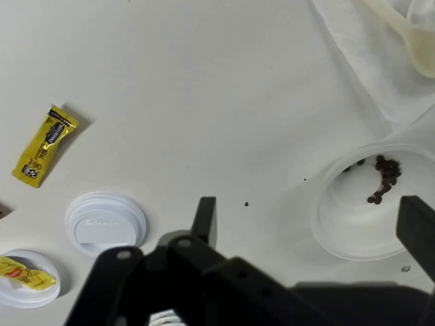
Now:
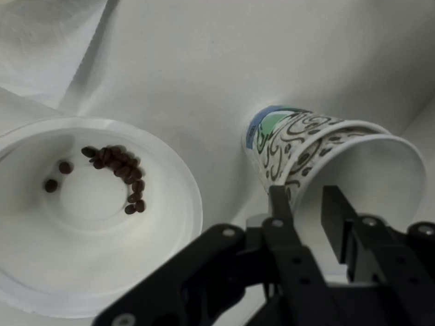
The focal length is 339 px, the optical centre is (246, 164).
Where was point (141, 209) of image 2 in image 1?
[378, 203]
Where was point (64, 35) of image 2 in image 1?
[424, 94]
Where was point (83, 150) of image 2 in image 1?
[378, 156]
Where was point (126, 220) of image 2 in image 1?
[365, 204]
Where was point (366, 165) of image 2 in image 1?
out of view
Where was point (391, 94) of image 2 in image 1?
out of view
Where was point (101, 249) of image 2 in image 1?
[343, 217]
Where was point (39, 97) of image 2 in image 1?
[392, 123]
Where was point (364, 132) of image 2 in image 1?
out of view
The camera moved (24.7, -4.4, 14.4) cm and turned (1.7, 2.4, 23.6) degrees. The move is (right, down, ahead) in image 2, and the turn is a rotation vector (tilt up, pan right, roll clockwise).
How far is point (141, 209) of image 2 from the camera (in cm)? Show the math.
Match in image 1: (378, 203)
Lens distortion: small
With the camera's turn undone = (378, 203) rotated by (-1.7, -2.4, -23.6) degrees = (369, 160)
Shift in x = 369 − 141 = 228 px
Pixels from centre = 369 − 246 = 123 px
Depth = (focal length × move right − pixels from centre × move ahead) ÷ shift = (339 × 24.7 − 123 × 14.4) ÷ 228 = (8373.3 − 1771.2) ÷ 228 = 6602.1 ÷ 228 = 29.0 cm
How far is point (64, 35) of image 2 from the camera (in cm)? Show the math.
Match in image 1: (424, 94)
Lens distortion: small
With the camera's turn undone = (424, 94) rotated by (-1.7, -2.4, -23.6) degrees = (366, 45)
Shift in x = 366 − 64 = 302 px
Pixels from centre = 366 − 246 = 120 px
Depth = (focal length × move right − pixels from centre × move ahead) ÷ shift = (339 × 24.7 − 120 × 14.4) ÷ 302 = (8373.3 − 1728) ÷ 302 = 6645.3 ÷ 302 = 22.0 cm
